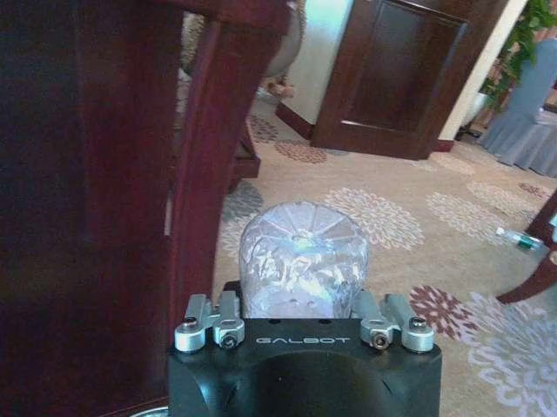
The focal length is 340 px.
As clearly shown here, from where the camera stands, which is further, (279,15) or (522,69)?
(522,69)

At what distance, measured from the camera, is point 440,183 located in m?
2.011

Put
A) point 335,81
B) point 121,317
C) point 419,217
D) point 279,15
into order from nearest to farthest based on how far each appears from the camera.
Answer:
point 279,15 < point 121,317 < point 419,217 < point 335,81

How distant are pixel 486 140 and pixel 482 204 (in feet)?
4.781

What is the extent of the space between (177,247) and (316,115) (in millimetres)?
1648

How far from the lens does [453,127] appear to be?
8.168 ft

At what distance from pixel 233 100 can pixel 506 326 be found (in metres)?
1.160

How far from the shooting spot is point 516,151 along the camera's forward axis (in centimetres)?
267.6

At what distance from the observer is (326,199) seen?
4.853 ft

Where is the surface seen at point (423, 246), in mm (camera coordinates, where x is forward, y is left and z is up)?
(1363, -598, -142)

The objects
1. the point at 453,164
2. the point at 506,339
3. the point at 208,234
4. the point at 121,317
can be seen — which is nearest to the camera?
the point at 208,234

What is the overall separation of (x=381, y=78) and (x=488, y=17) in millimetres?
644

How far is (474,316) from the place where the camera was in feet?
3.532

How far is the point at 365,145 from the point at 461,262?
3.231 feet

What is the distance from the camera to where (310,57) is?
6.581 feet

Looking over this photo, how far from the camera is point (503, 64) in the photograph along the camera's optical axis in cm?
270.0

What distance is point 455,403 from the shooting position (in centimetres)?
79.8

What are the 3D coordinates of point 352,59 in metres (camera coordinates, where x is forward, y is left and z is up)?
(1.776, -0.411, 0.797)

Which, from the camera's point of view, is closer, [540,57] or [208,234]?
[208,234]

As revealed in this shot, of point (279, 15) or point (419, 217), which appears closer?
point (279, 15)

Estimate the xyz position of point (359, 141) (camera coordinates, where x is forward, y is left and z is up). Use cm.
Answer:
(205.5, -51.5, 42.4)

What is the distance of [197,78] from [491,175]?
259.9cm

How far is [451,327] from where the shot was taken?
1009mm
